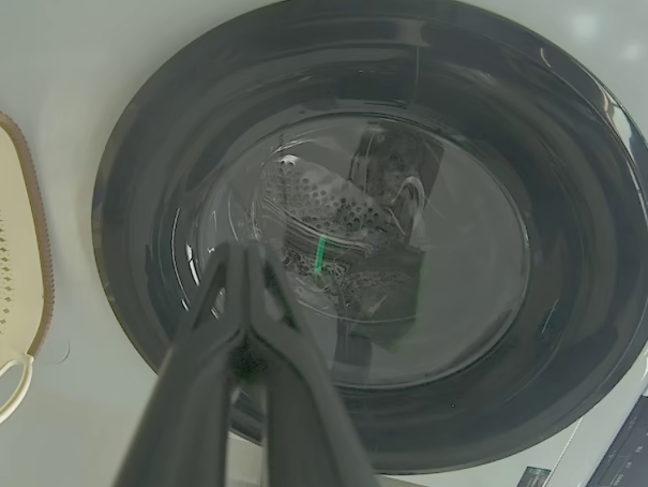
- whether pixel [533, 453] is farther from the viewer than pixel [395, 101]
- yep
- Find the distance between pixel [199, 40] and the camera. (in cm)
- 37.2 cm
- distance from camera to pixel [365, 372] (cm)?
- 57.9 cm
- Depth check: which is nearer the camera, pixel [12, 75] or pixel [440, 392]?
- pixel [12, 75]
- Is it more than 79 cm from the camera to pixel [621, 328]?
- nope
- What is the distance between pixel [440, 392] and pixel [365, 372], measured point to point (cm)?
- 7.4 cm
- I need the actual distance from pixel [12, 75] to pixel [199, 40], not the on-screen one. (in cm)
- 19.9 cm
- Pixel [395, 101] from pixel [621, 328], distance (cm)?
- 25.5 cm
